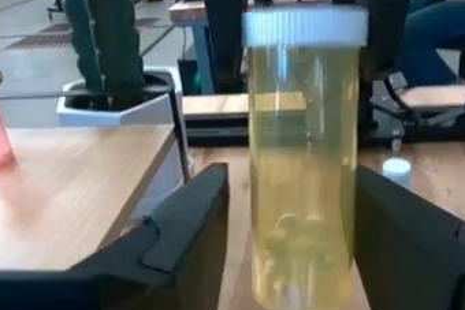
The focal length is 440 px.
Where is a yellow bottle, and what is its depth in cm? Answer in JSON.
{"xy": [302, 133], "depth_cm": 9.2}
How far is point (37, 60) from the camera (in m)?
3.894
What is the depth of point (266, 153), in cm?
9.6
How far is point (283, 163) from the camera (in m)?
0.094
